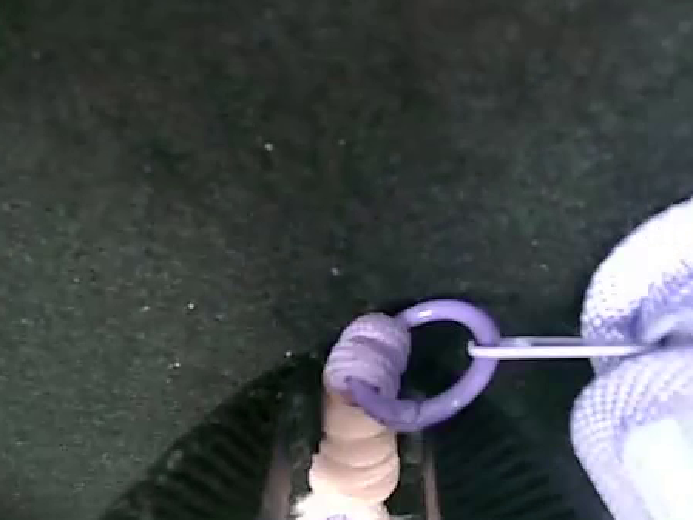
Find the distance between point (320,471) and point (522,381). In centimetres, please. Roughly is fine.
4
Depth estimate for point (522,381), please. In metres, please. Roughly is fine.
0.12
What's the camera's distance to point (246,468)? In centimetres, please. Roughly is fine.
10
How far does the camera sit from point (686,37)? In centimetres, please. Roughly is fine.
8
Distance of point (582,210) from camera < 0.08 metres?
No
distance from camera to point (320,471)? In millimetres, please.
125
